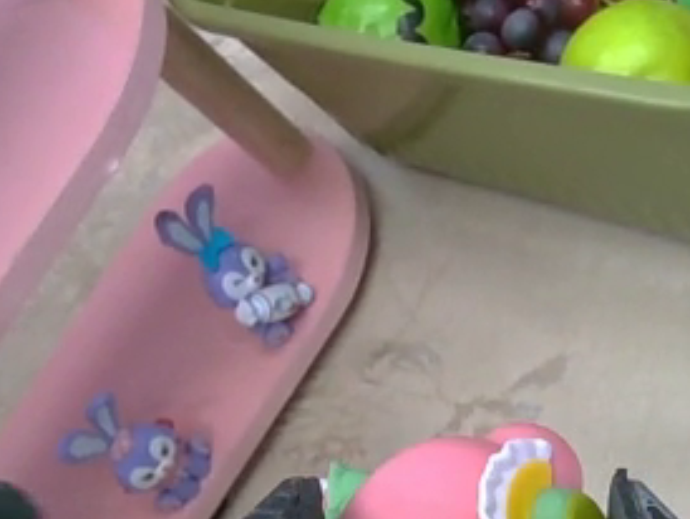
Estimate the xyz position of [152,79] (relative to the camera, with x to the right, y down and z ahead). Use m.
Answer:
(-0.079, -0.074, 0.440)

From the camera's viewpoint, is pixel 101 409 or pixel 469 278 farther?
pixel 469 278

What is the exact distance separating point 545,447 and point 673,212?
293mm

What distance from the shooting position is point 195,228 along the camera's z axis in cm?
51.6

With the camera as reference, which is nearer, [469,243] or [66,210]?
[66,210]

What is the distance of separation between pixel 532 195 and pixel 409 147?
7.2cm

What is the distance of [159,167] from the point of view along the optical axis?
0.724 meters

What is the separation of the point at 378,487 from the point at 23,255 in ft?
1.022

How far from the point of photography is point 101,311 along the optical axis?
0.643 m

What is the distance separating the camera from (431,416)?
50.2cm

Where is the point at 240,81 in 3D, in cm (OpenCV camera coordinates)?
(-5.4, -9.3, 55.6)

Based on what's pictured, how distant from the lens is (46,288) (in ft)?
2.405

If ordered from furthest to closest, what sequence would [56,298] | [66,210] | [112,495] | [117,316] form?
[56,298] → [117,316] → [112,495] → [66,210]

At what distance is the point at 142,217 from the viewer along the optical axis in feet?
2.327

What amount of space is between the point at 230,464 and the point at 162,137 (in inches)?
11.43

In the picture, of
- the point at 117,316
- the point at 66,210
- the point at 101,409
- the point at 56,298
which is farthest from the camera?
the point at 56,298

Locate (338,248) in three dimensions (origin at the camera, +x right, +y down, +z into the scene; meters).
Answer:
(-0.002, -0.005, 0.552)

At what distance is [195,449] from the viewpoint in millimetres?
526

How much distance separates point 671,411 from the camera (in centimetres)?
43.1

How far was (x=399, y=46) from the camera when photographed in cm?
38.3

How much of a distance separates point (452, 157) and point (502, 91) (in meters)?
0.136

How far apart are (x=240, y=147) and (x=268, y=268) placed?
8.6 centimetres

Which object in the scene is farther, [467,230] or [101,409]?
[467,230]
